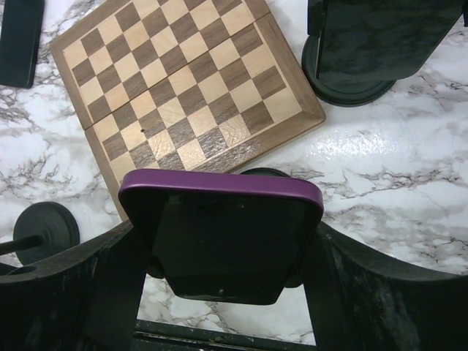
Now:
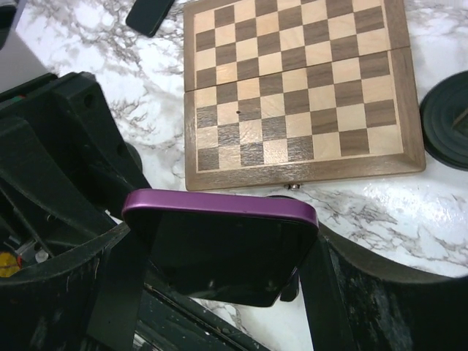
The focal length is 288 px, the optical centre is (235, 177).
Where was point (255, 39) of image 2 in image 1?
[130, 54]
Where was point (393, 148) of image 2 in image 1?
[292, 110]
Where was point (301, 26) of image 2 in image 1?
[168, 27]
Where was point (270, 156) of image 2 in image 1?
[188, 160]
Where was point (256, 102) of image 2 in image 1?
[155, 115]
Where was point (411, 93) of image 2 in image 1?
[287, 53]
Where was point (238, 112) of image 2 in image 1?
[142, 130]
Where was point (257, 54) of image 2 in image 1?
[138, 68]
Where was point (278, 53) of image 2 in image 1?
[158, 60]
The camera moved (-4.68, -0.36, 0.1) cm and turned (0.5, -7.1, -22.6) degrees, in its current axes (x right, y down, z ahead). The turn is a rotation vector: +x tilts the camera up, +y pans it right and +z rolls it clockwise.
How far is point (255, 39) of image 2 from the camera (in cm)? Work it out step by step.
Same point in image 1: (130, 54)
Lens distortion: small
Corrected for the turn = (130, 54) rotated by (-0.5, 7.1, 22.6) degrees = (221, 37)
Shift in x = 221 - 255 = -34 px
Pixels from centre = 221 - 235 = -14 px
Depth = (focal length × move right - pixels from centre × move ahead) / shift = (288 × (-4.68) - (-14) × 0.1) / (-34) = (-1347.84 - (-1.4)) / (-34) = -1346.44 / (-34) = 39.6 cm
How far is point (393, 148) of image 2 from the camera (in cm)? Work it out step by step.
Same point in image 1: (292, 110)
Lens distortion: small
Corrected for the turn = (292, 110) rotated by (-0.5, 7.1, 22.6) degrees = (351, 145)
Shift in x = 351 - 393 = -42 px
Pixels from centre = 351 - 235 = 116 px
Depth = (focal length × move right - pixels from centre × move ahead) / shift = (288 × (-4.68) - 116 × 0.1) / (-42) = (-1347.84 - 11.6) / (-42) = -1359.44 / (-42) = 32.4 cm
